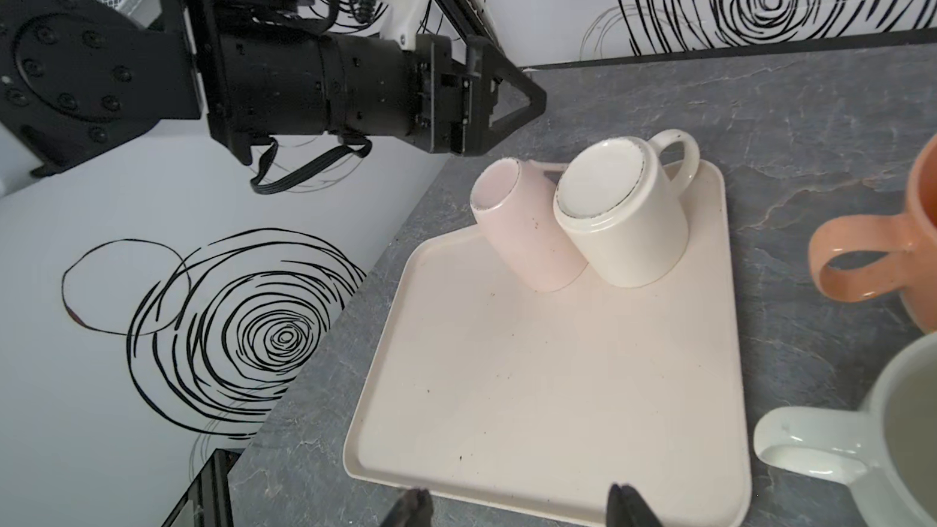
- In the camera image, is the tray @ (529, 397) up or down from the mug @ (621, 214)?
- Down.
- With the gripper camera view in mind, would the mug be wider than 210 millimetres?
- No.
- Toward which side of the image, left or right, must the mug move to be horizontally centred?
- Left.
